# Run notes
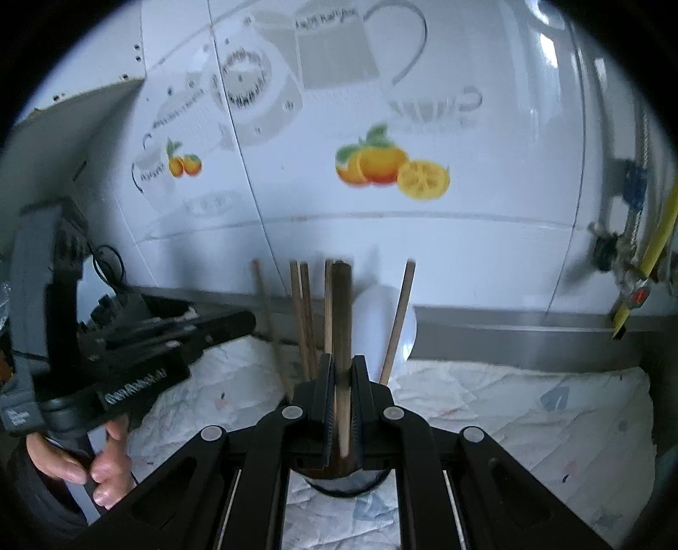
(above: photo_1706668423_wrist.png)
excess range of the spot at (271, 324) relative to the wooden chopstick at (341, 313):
20.7 cm.
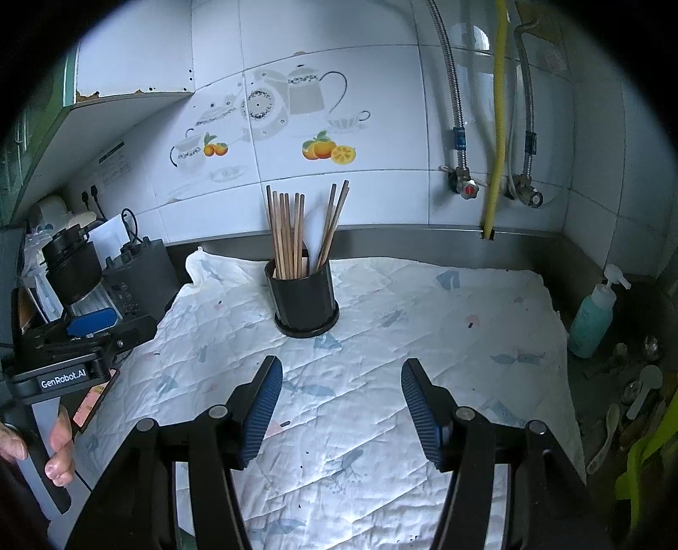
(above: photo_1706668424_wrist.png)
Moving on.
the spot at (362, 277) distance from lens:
51.5 cm.
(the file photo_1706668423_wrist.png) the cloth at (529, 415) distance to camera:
23.5 cm.
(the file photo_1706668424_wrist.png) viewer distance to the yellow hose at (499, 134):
31.6 cm.
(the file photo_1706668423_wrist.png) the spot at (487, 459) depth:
5.1 cm.
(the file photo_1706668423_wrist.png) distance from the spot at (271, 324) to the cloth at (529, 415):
36.8 cm.
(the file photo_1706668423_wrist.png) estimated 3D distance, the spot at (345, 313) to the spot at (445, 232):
14.3 cm.
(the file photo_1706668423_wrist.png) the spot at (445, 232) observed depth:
22.3 cm.
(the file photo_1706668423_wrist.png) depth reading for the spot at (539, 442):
20.4 cm.
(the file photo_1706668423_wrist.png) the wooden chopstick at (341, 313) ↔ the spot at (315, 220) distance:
14.7 cm.
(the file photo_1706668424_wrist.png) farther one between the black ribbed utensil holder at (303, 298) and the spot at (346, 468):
The black ribbed utensil holder at (303, 298).
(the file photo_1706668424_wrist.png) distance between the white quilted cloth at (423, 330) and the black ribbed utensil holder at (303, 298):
19.7 cm.
